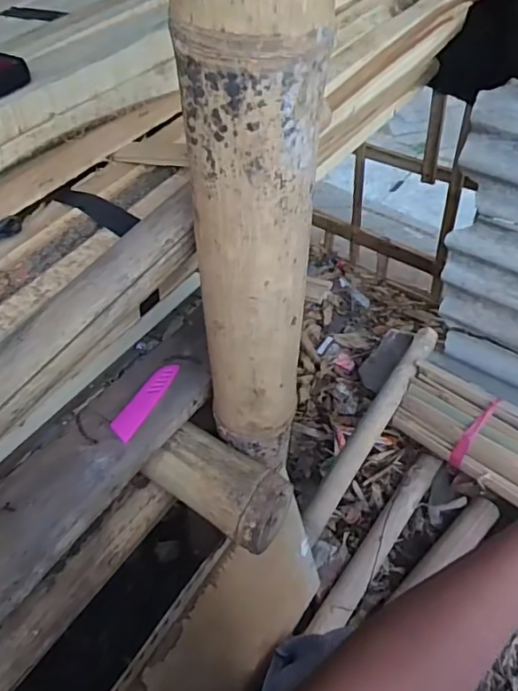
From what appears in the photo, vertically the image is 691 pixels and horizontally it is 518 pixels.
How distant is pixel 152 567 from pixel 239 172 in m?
0.841

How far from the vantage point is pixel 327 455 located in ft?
3.714

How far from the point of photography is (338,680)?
0.328 meters

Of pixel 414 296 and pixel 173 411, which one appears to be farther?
pixel 414 296

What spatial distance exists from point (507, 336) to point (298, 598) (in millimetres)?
625

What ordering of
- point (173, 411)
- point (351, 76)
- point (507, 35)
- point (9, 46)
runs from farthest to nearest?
point (507, 35) > point (351, 76) > point (173, 411) > point (9, 46)

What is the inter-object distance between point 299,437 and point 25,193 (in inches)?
33.00

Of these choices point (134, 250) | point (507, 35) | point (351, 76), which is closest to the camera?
point (134, 250)

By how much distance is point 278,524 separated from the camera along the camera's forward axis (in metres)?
0.567

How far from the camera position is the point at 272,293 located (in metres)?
0.407

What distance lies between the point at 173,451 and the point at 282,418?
0.382 feet

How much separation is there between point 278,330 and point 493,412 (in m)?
0.688

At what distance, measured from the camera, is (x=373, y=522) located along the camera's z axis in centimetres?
102.1

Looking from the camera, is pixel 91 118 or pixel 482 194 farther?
pixel 482 194

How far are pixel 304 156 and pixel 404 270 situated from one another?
1.357 m

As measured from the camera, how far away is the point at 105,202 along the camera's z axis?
0.464 m

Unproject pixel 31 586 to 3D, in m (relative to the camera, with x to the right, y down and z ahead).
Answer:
(-0.188, 0.199, 0.451)

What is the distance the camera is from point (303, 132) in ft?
1.053

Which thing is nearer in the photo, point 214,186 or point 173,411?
point 214,186

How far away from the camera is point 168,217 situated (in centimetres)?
41.4

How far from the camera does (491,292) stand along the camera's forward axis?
1.030 m

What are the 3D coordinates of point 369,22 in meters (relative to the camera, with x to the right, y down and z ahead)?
(0.140, -0.407, 0.691)

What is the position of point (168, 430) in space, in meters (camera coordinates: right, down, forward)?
(-0.089, 0.084, 0.544)
